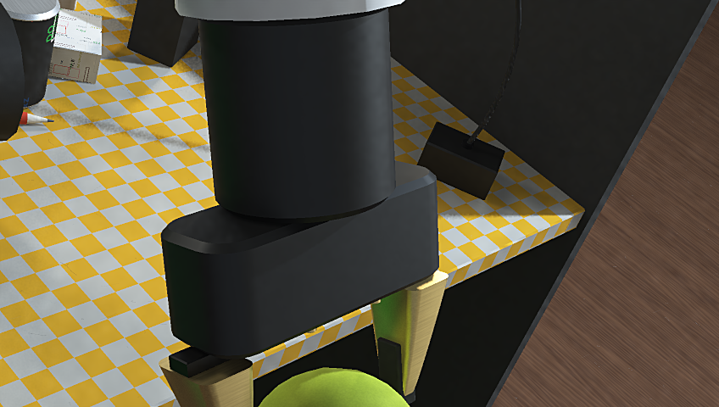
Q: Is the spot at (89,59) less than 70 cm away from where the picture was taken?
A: No.
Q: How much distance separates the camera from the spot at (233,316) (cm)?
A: 37.7 cm.
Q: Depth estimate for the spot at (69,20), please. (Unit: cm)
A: 119.9 cm.
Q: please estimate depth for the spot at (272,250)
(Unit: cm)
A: 38.0 cm.
